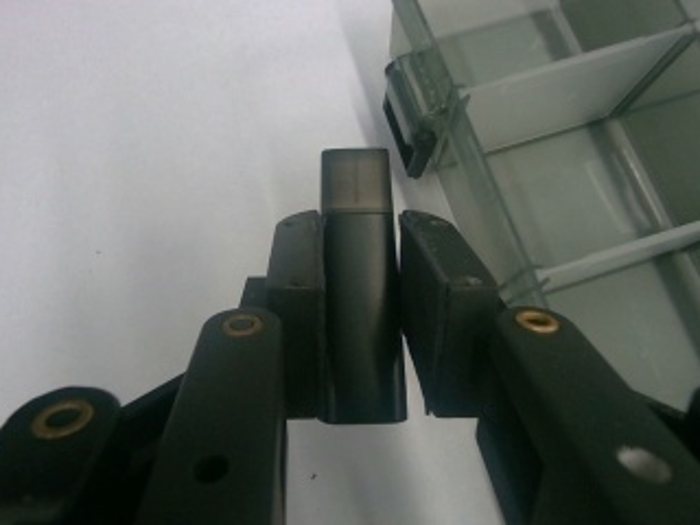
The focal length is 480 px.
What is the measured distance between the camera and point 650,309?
0.475 ft

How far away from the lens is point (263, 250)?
15.1 cm

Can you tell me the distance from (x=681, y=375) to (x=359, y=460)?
95 millimetres

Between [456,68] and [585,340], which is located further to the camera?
[456,68]

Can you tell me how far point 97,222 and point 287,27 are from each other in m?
0.096

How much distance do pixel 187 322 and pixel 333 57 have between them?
0.342ft

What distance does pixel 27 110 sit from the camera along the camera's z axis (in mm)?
164

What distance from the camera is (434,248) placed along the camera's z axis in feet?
0.295

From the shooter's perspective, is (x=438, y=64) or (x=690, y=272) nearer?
(x=438, y=64)

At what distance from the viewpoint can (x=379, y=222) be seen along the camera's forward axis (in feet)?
0.338

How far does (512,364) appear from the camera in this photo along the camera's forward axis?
0.223 feet

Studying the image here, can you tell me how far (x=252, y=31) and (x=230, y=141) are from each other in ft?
0.147

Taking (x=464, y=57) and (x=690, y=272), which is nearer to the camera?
(x=690, y=272)

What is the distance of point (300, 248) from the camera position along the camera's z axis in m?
0.093

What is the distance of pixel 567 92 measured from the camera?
0.438 feet

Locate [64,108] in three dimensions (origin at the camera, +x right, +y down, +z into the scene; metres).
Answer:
(-0.102, -0.055, 0.164)

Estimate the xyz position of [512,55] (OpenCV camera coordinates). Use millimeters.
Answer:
(56, -72, 167)

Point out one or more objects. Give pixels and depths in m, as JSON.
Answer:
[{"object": "small dark grey block", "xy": [355, 187], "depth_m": 0.104}]
